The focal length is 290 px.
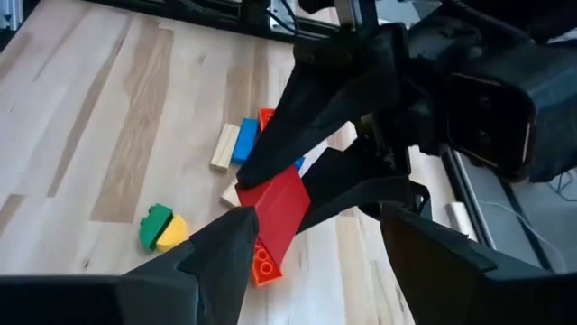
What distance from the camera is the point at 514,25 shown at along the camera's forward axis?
6.04 inches

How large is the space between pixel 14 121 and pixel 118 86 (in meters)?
0.133

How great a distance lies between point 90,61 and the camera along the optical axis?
45.6 cm

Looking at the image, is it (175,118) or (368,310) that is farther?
(175,118)

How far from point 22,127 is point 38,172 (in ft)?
0.243

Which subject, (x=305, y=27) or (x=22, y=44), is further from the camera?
(x=305, y=27)

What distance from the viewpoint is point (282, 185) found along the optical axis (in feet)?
0.437

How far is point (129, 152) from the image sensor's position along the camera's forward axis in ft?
1.300

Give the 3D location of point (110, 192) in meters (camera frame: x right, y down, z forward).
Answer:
(-0.229, 0.035, 0.362)

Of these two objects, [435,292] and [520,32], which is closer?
[435,292]

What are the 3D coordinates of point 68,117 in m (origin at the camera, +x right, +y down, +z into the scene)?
(-0.311, -0.065, 0.397)

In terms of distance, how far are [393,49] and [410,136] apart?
0.051 metres

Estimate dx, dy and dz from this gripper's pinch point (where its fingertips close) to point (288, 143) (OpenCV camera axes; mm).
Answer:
(-13, -28, 22)

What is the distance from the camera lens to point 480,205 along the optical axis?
0.496 m

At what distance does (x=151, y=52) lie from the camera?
19.73 inches

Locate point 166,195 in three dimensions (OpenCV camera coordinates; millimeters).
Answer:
(-166, 40, 379)

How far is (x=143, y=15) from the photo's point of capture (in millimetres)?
544

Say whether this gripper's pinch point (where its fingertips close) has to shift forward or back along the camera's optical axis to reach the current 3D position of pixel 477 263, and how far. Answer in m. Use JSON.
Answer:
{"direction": "back", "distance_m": 0.046}

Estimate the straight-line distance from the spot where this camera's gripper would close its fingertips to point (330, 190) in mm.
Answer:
51

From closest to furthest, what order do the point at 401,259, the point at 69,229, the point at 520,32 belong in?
the point at 401,259
the point at 520,32
the point at 69,229

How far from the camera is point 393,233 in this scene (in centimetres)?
9.5

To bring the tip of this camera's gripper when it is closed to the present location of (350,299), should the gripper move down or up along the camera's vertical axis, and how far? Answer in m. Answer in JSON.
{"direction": "down", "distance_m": 0.152}

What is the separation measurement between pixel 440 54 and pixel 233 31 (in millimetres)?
526

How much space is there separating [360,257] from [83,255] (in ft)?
1.101

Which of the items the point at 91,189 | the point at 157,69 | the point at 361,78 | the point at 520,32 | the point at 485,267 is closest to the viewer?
the point at 485,267

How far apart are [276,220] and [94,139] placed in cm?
37.6

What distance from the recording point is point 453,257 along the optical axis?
66 millimetres
